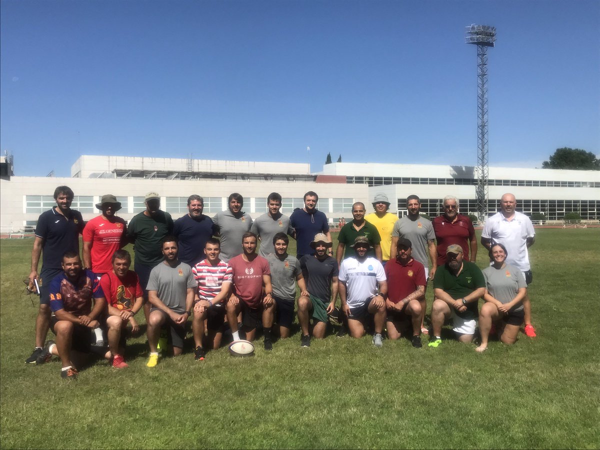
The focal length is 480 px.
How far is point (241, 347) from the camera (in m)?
6.422
